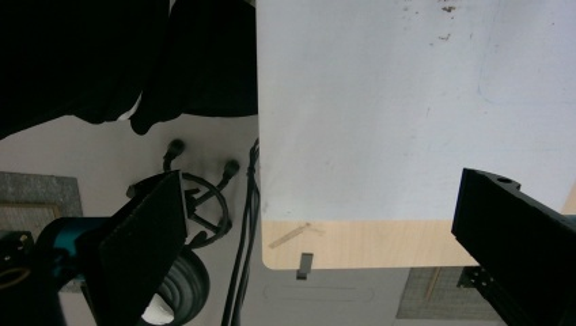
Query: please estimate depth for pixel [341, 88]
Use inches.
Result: 15.2 in
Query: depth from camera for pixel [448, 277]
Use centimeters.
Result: 133.9 cm
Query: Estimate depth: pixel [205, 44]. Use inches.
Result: 17.0 in
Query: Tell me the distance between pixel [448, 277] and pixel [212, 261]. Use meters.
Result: 1.071 m
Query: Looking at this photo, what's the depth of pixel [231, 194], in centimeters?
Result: 116.2 cm
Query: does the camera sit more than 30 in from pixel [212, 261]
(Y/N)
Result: Y
